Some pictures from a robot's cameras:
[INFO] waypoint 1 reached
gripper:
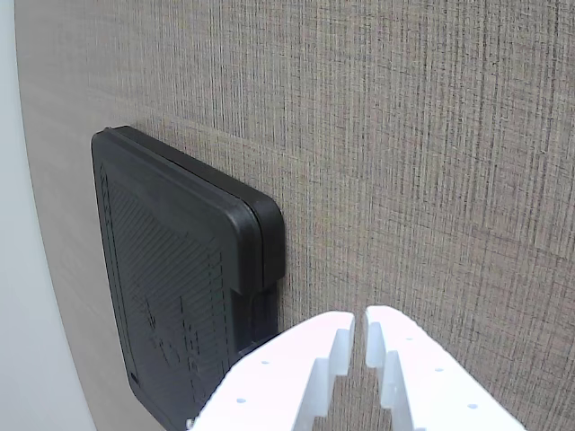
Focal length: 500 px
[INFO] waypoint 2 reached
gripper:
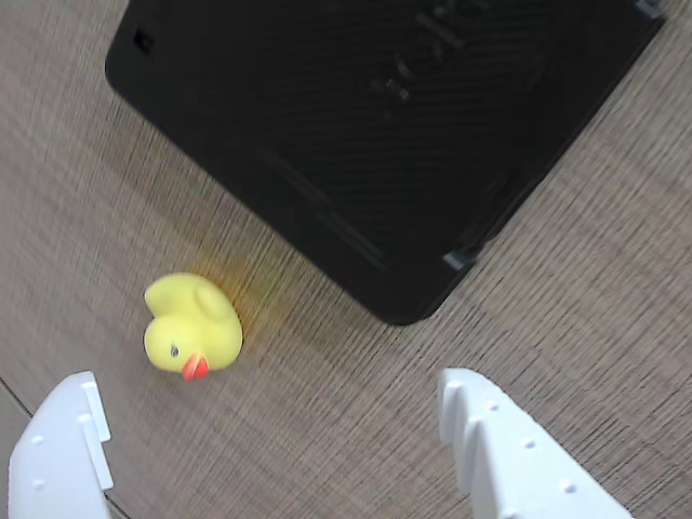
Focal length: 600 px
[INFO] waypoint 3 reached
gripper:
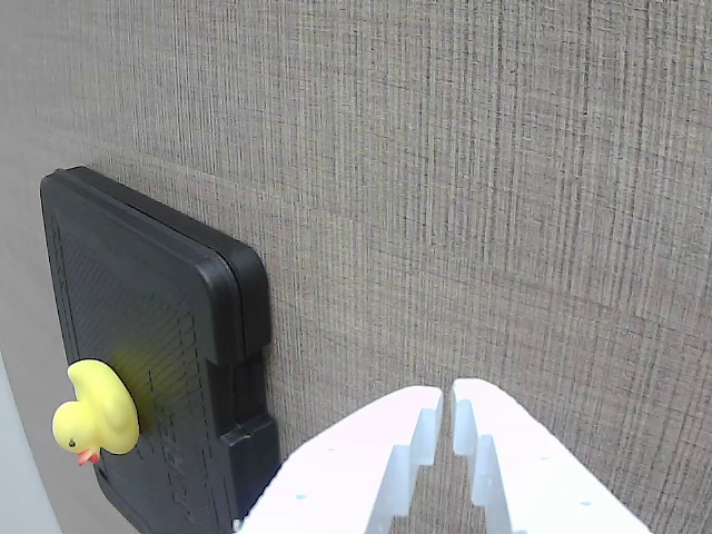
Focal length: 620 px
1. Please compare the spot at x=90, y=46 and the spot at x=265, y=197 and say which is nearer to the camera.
The spot at x=265, y=197
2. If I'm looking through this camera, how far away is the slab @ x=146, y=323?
166 millimetres
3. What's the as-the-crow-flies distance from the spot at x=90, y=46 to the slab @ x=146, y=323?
104 millimetres
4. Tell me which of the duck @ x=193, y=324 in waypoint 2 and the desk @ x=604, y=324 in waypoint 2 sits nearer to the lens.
The desk
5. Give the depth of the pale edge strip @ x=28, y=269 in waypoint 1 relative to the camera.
345 millimetres
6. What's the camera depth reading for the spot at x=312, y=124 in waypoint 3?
135 millimetres
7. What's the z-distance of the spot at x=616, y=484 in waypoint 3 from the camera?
118 millimetres
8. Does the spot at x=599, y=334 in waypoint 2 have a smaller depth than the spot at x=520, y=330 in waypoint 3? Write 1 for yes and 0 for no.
0
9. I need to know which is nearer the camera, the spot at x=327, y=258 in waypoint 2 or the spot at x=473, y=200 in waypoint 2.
The spot at x=473, y=200 in waypoint 2
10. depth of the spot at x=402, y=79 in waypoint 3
119 millimetres
